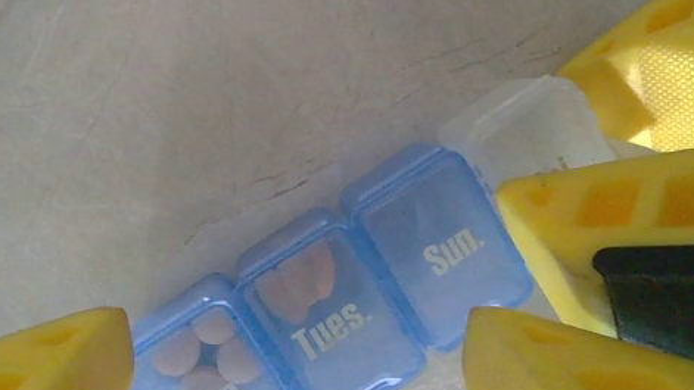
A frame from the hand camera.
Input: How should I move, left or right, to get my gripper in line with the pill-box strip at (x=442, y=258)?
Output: right
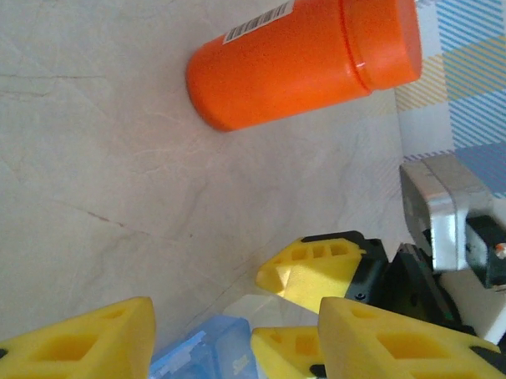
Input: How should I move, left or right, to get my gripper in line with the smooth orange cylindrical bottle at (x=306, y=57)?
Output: right
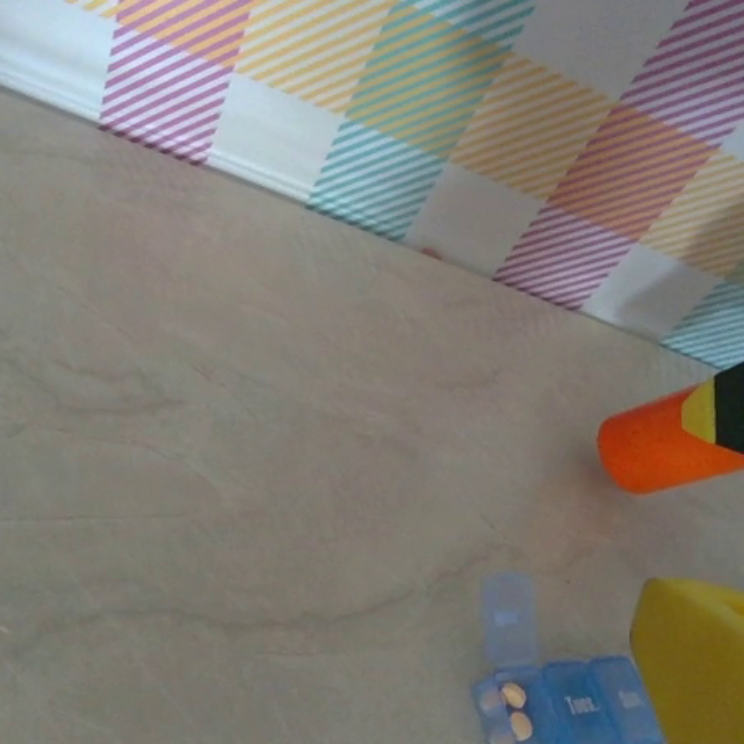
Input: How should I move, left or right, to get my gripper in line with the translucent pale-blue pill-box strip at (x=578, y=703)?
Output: right
